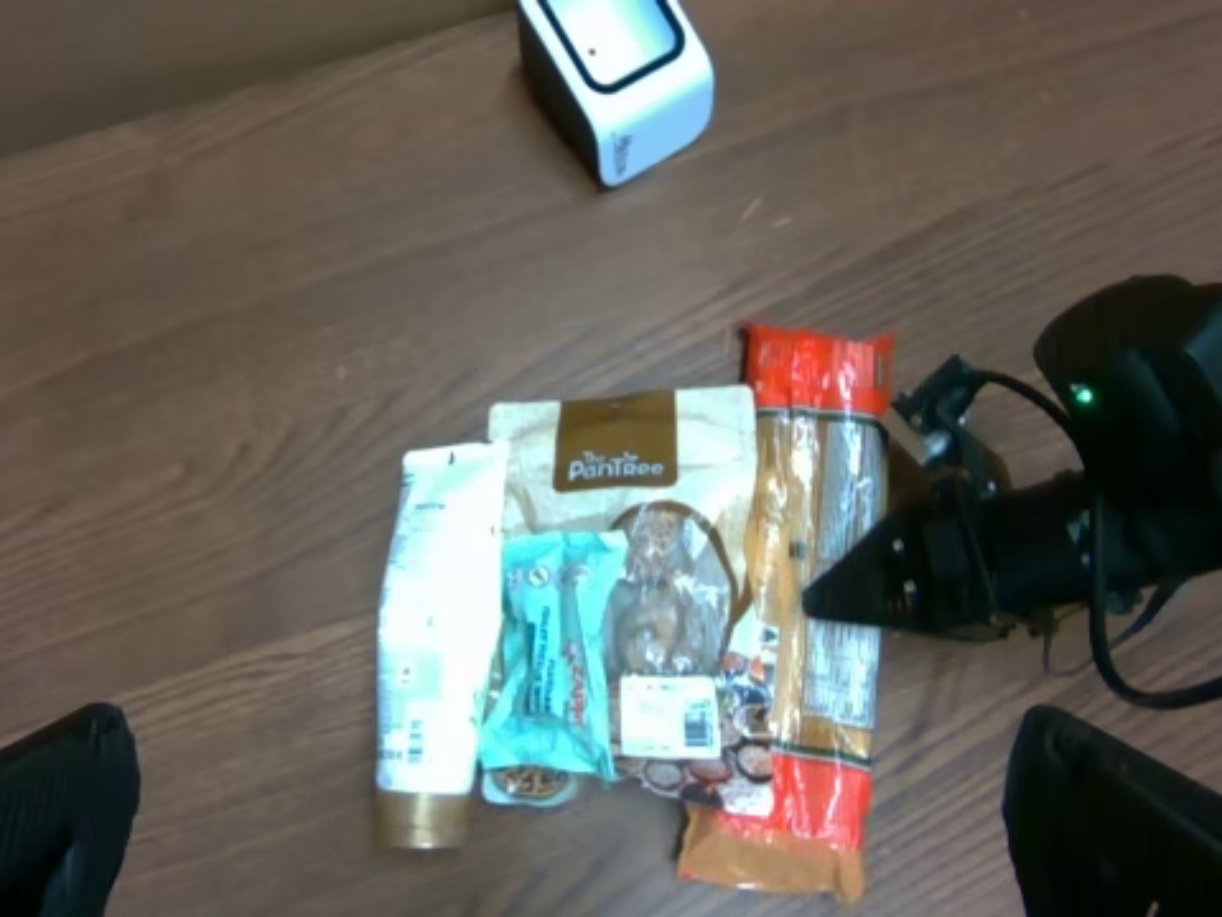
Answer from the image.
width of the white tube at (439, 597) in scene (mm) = 61
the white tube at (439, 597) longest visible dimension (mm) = 214
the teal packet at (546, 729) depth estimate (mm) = 421
